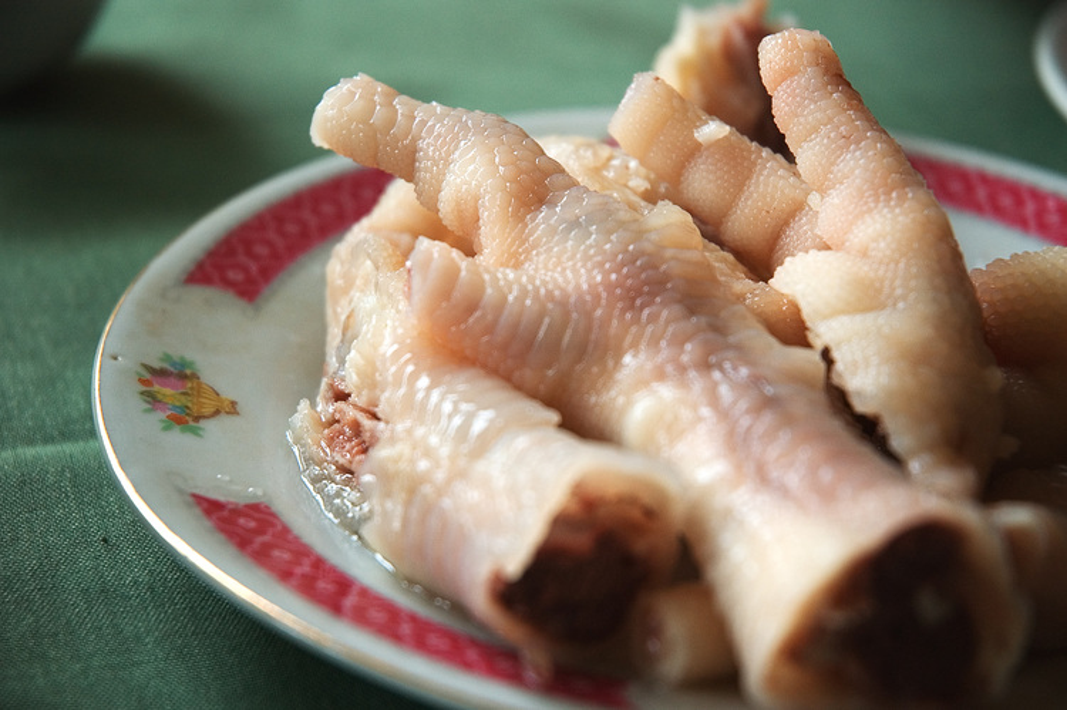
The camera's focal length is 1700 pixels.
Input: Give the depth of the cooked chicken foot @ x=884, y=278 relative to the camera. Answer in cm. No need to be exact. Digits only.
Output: 22
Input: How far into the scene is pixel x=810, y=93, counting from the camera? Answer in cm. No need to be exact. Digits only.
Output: 24
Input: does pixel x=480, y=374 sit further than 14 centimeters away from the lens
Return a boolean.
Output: True
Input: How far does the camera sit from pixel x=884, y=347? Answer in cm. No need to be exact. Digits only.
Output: 21
